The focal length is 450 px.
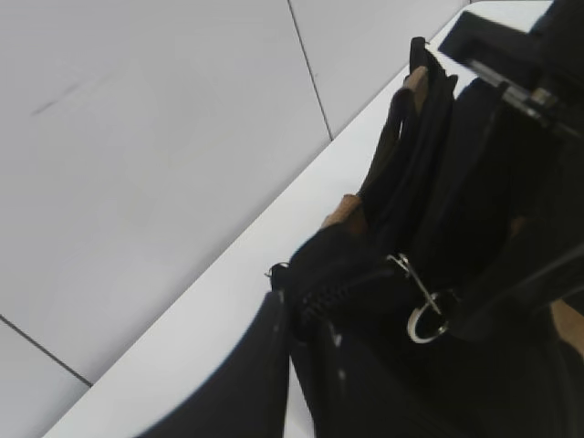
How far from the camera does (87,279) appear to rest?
0.405m

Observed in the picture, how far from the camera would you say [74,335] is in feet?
1.351

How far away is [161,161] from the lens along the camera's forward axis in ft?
1.372

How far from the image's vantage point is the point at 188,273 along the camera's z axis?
483mm

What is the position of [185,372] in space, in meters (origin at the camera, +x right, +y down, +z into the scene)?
(-0.095, 0.145, 0.393)

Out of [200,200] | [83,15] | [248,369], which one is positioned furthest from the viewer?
[200,200]

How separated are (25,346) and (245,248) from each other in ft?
0.701

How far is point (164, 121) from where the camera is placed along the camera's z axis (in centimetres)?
40.8

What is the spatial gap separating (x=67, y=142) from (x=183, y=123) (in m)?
0.104

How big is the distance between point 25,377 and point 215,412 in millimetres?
409

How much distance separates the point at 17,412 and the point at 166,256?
182 mm

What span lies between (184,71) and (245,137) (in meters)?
0.100

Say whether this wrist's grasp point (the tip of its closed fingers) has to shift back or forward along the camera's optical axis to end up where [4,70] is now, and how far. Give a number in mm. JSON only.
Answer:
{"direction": "forward", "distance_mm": 188}

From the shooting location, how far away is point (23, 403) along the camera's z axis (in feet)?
1.295

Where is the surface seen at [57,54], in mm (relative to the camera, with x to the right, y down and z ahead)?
(-173, -111, 328)

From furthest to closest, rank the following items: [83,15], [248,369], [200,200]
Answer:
[200,200]
[83,15]
[248,369]

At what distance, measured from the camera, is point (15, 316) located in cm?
36.8

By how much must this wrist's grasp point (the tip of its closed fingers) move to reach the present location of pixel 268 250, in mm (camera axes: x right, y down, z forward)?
(-29, 14, 346)

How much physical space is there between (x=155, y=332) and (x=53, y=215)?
0.148 m

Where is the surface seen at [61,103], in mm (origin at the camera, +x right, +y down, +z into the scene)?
(-176, -78, 342)

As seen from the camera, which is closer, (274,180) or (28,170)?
(28,170)

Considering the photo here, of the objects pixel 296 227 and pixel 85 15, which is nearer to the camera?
pixel 85 15

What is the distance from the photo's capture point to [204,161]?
45.4cm

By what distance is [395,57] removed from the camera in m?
0.623

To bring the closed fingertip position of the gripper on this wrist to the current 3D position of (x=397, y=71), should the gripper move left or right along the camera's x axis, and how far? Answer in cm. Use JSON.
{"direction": "right", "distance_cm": 14.3}

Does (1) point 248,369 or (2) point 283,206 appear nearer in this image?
(1) point 248,369

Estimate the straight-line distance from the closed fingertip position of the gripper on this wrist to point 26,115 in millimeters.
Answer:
302
